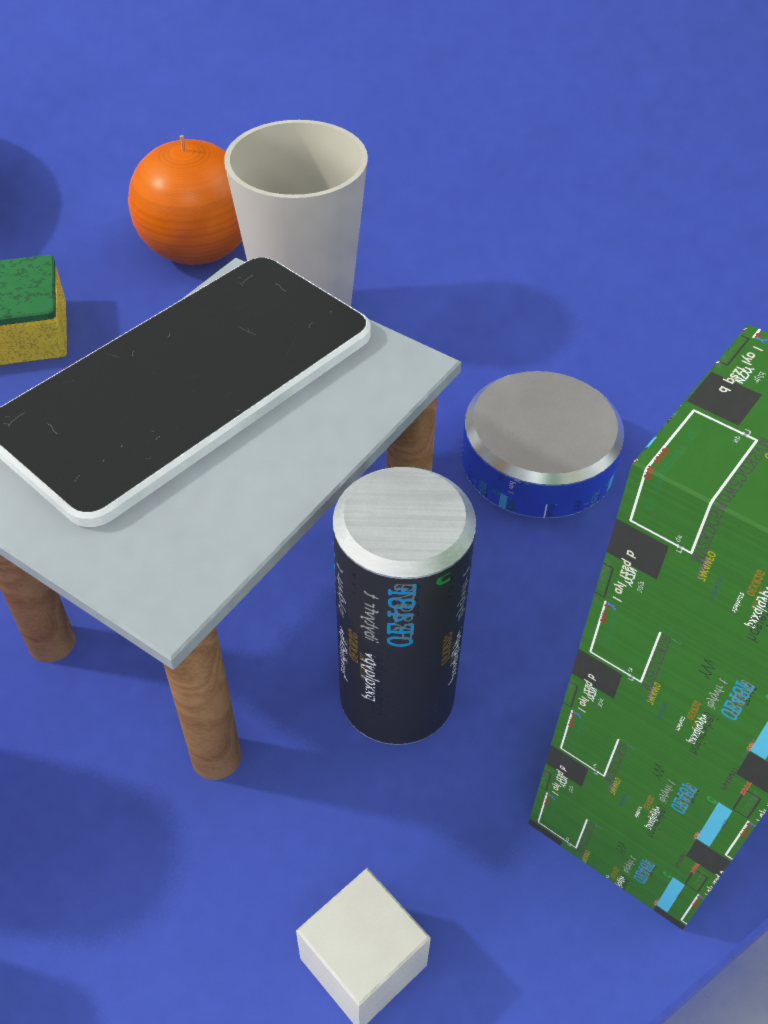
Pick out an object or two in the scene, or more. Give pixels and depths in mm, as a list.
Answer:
- phone (174,389): 431 mm
- box (675,657): 308 mm

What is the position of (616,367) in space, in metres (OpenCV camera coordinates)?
(0.142, -0.088, 0.631)

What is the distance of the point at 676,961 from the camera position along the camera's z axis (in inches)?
16.06

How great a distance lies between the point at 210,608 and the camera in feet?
1.22

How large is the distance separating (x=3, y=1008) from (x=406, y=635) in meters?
0.21

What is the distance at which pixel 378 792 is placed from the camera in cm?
45.2

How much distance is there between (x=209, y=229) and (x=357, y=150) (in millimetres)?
119

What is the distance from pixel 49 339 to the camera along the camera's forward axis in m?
0.62

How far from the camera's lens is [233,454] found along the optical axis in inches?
16.50

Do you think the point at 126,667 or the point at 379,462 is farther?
the point at 379,462

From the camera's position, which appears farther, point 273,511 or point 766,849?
point 766,849

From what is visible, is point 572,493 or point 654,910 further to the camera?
point 572,493

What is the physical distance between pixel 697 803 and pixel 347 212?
14.30 inches

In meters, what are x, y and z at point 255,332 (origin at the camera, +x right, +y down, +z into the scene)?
(-0.057, -0.079, 0.455)

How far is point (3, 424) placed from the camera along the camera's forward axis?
41.7 cm

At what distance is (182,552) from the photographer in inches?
15.22

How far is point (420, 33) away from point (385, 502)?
0.67 meters

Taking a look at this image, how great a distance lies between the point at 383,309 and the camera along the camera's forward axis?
2.178 ft
